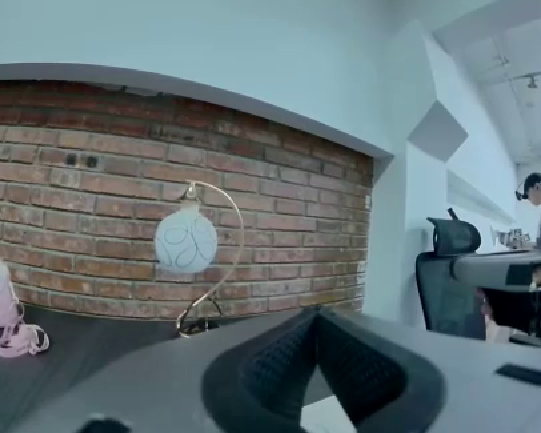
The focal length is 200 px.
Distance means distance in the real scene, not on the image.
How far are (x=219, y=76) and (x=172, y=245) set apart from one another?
44.7cm

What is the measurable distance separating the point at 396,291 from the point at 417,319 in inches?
8.42

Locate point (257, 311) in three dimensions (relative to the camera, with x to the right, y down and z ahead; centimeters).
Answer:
(-5.3, 32.9, 67.6)

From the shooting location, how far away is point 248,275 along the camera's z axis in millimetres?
669

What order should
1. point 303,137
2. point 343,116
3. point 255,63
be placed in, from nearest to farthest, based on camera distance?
1. point 255,63
2. point 343,116
3. point 303,137

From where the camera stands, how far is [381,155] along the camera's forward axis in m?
0.765

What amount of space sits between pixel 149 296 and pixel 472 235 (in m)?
1.263

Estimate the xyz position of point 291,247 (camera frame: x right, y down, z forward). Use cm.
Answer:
(7.3, 11.2, 72.2)

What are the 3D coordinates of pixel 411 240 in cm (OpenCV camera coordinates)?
(57.1, 10.5, 69.0)

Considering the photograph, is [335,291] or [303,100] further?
[335,291]

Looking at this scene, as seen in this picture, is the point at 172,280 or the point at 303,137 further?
the point at 303,137

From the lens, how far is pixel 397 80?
2.309ft

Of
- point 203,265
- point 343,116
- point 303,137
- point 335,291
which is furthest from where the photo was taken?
point 335,291

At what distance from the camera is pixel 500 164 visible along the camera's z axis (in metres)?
1.623

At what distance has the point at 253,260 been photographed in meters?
0.676

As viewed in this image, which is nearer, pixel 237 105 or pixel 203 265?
pixel 203 265

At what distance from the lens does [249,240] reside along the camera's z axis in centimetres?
67.1

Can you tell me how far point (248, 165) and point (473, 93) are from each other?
108.40 inches

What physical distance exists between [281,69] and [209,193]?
45.0 centimetres

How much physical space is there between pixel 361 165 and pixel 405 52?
2.078 feet

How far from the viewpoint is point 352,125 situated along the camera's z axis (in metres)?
0.651

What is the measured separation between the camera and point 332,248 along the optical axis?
784 millimetres

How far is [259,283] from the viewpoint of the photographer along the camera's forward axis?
68.0cm
